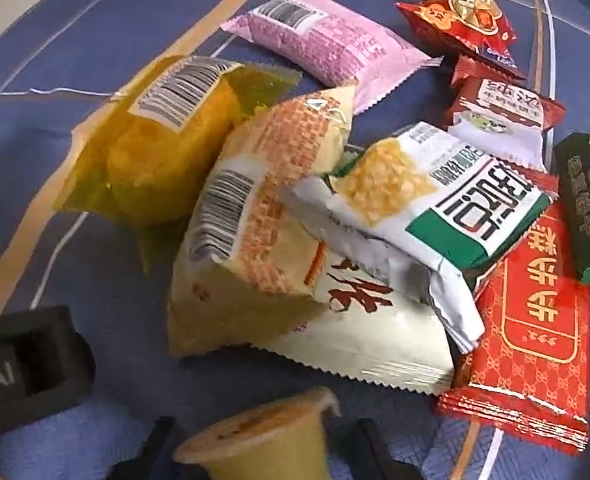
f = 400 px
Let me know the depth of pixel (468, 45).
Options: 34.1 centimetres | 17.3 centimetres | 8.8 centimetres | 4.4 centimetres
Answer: 17.3 centimetres
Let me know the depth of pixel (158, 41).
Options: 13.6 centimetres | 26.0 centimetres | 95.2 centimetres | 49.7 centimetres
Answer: 26.0 centimetres
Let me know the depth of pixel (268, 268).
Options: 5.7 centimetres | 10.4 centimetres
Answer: 10.4 centimetres
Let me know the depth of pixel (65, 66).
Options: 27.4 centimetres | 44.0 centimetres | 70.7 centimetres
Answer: 27.4 centimetres
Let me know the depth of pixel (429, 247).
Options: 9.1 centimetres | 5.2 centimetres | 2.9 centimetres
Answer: 9.1 centimetres
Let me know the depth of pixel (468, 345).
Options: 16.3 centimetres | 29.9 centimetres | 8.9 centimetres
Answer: 8.9 centimetres
